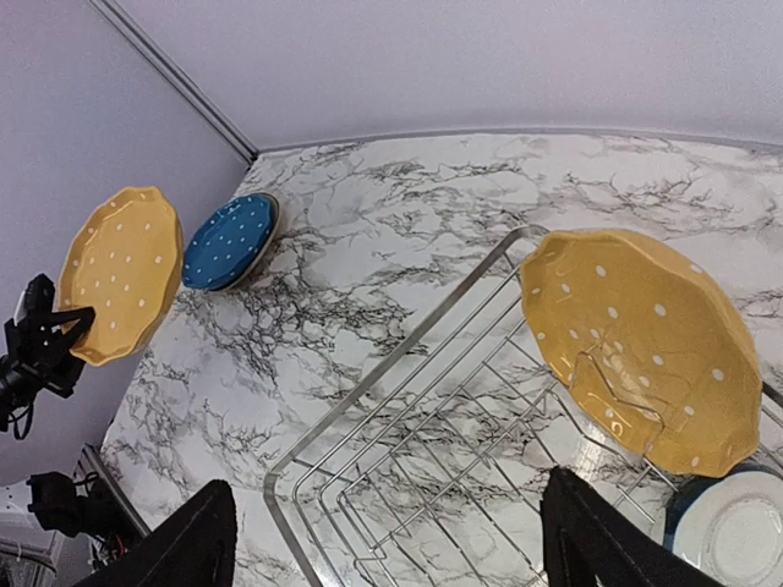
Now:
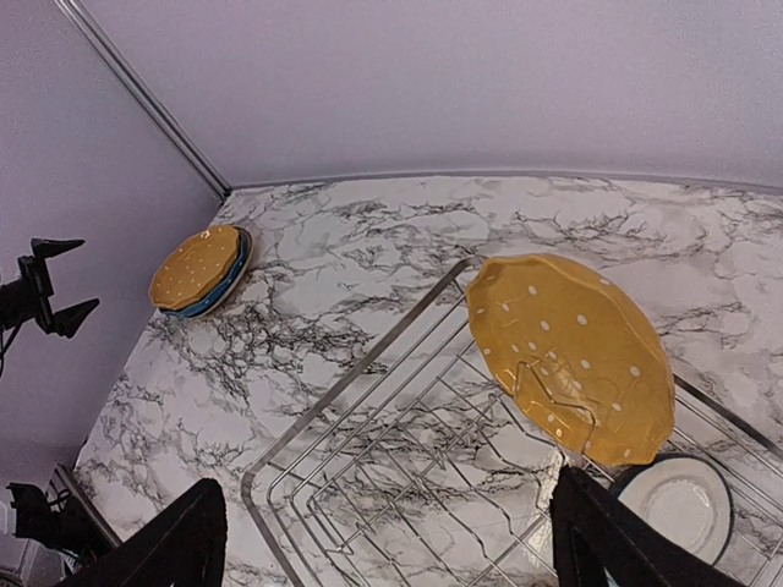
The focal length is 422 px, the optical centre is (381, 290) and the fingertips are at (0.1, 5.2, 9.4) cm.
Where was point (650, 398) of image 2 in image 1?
[731, 403]
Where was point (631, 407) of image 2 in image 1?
[708, 412]
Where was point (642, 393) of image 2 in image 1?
[723, 397]
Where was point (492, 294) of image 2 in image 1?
[550, 272]
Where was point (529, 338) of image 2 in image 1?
[591, 324]
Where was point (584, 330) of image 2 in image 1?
[661, 321]
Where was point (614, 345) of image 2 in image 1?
[696, 341]
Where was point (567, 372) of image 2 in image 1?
[634, 366]
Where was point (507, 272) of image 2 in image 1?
[570, 248]
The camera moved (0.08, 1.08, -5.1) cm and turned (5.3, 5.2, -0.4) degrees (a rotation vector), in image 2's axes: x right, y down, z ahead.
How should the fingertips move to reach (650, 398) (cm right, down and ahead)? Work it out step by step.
Same point in image 1: (731, 403)
Lens distortion: too large to triangulate
Depth by eye ≈ 23.1 cm
Right of the camera ≈ 17.6 cm
Down from the camera ≈ 7.0 cm
From the fingertips = (right, down, depth) - fingertips = (17.6, 7.0, 23.1) - (0.1, 5.2, 9.4) = (17.5, 1.8, 13.7) cm
Between the fingers? no
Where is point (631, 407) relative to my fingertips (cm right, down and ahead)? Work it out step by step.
Same point in image 1: (708, 412)
Lens distortion: too large to triangulate
Depth by eye ≈ 25.3 cm
Right of the camera ≈ 17.6 cm
Down from the camera ≈ 8.2 cm
From the fingertips = (right, down, depth) - fingertips = (17.6, 8.2, 25.3) - (0.1, 5.2, 9.4) = (17.5, 3.0, 15.9) cm
Between the fingers? no
